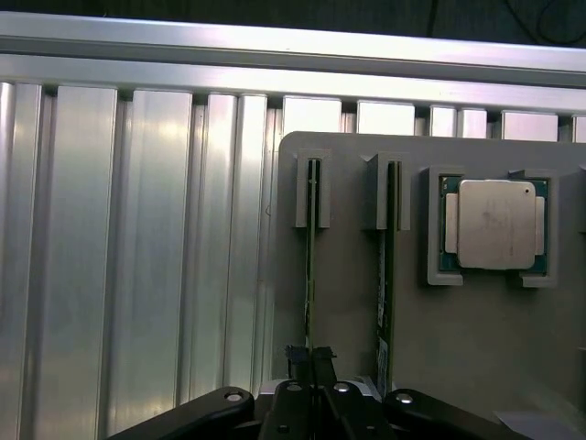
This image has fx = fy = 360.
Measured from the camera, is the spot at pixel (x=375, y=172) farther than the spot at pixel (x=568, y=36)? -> nope
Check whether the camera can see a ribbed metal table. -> yep
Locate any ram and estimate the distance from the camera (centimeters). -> (x=311, y=276), 16.1 centimetres
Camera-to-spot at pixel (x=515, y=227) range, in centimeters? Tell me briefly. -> Looks like 17.1 centimetres.
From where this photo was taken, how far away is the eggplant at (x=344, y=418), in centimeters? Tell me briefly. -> I can't spot any eggplant.
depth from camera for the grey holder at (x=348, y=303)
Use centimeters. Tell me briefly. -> Approximately 18.2 centimetres.
